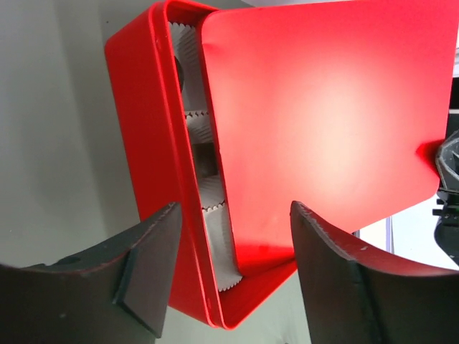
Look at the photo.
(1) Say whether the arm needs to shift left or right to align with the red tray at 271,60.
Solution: Right, judging by the image.
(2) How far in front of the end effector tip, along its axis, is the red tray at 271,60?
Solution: Around 0.098 m to go.
